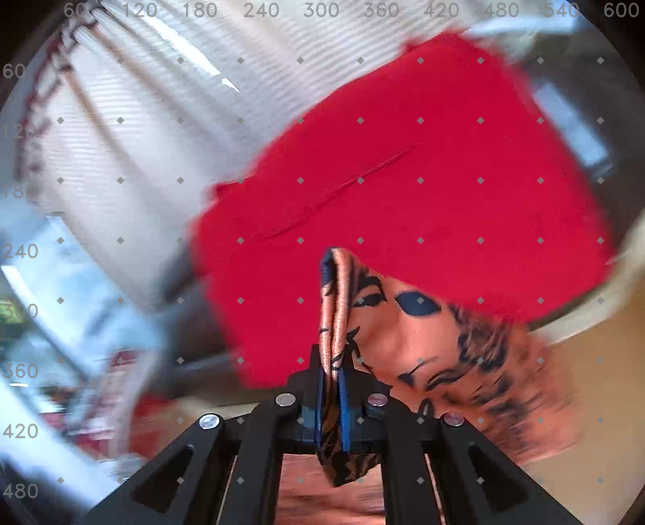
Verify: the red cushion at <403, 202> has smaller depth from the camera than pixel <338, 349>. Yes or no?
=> no
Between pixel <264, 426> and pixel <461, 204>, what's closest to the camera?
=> I'd say pixel <264, 426>.
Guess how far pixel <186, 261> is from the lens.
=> About 78.3 cm.
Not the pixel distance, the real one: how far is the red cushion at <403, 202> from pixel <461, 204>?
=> Roughly 10.3 cm.
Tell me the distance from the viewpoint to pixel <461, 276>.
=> I'd estimate 37.1 cm.
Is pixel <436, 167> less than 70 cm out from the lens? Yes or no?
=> yes
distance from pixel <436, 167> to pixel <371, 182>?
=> I'd say 12.5 cm.
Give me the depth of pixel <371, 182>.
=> Its depth is about 43.3 cm.
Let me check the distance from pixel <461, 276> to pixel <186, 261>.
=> My estimate is 82.4 cm.
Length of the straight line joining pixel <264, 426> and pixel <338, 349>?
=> Just about 4.5 cm.
